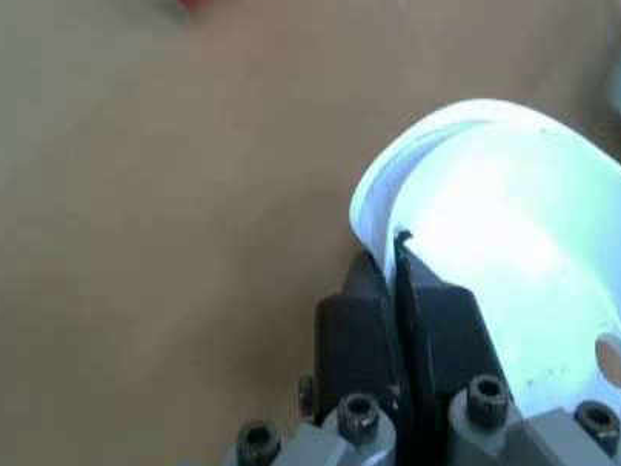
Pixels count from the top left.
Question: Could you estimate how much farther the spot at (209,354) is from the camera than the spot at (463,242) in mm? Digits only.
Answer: 35

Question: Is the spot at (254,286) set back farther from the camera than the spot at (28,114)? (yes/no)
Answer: No.

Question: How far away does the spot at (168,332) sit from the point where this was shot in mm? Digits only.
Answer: 194

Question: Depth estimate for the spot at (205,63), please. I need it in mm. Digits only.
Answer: 247

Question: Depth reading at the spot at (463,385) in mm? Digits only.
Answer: 95

